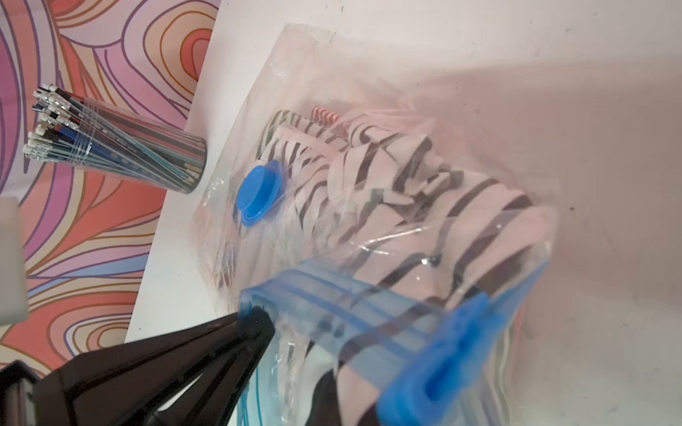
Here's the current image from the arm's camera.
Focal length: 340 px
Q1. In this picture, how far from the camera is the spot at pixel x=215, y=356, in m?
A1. 0.168 m.

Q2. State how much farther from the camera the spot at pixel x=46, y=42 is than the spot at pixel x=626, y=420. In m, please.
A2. 0.333 m.

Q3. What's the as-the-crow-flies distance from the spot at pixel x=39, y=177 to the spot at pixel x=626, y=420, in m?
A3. 0.690 m.

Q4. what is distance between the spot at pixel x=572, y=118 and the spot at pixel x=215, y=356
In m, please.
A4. 0.223 m.

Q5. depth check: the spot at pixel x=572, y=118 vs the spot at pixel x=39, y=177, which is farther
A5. The spot at pixel x=39, y=177.

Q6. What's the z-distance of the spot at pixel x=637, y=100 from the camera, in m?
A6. 0.163 m.

